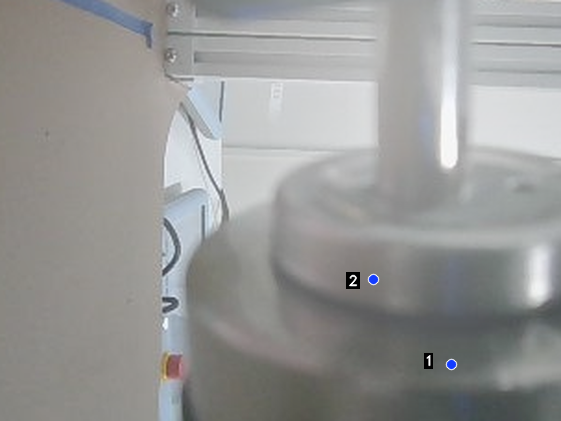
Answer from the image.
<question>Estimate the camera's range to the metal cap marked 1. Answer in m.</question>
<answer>Approx. 0.148 metres</answer>
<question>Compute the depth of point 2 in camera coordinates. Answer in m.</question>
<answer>Approx. 0.158 metres</answer>
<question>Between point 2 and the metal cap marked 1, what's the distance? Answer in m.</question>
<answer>Approx. 0.022 metres</answer>
